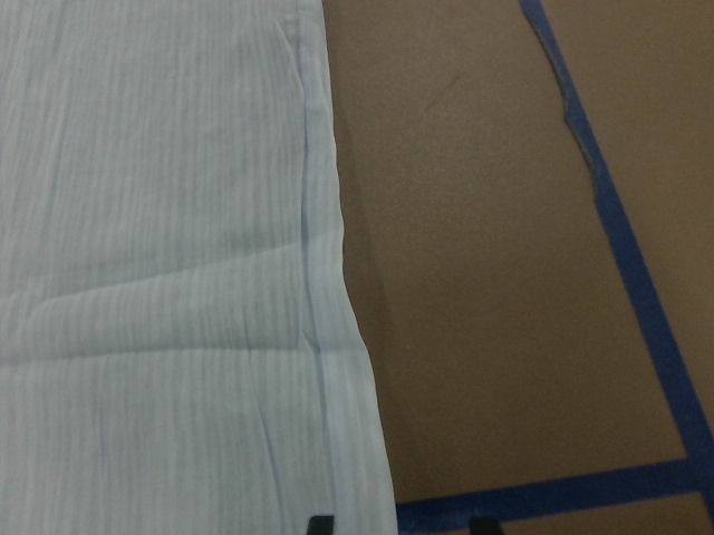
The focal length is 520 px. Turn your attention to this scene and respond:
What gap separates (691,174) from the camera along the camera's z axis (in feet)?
0.662

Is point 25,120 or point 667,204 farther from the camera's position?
point 25,120

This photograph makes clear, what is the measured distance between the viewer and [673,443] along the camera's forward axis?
166 millimetres

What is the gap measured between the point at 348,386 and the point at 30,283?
0.142 m

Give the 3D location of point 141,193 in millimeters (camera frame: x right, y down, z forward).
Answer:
(-96, -32, 227)

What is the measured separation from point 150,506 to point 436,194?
0.156 metres

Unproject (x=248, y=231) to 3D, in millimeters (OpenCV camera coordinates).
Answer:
(-45, -14, 213)

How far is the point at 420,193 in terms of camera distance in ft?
0.695

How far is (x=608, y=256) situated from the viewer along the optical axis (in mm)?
193

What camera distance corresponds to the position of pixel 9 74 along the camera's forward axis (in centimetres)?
26.5

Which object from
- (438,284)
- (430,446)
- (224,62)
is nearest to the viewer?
(430,446)

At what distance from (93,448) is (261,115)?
0.153 m

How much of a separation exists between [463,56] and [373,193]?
82mm

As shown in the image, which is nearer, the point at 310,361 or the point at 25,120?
the point at 310,361

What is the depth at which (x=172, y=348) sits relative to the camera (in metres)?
0.197

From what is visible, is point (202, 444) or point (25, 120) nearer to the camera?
point (202, 444)

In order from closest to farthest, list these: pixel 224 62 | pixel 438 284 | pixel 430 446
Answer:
1. pixel 430 446
2. pixel 438 284
3. pixel 224 62

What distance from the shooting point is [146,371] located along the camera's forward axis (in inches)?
7.67

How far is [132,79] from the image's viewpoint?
253mm

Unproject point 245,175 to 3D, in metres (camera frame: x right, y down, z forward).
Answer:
(-0.049, -0.039, 0.224)

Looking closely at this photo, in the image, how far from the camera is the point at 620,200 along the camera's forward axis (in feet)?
0.659

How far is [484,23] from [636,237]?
123mm

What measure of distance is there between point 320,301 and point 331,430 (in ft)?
0.155
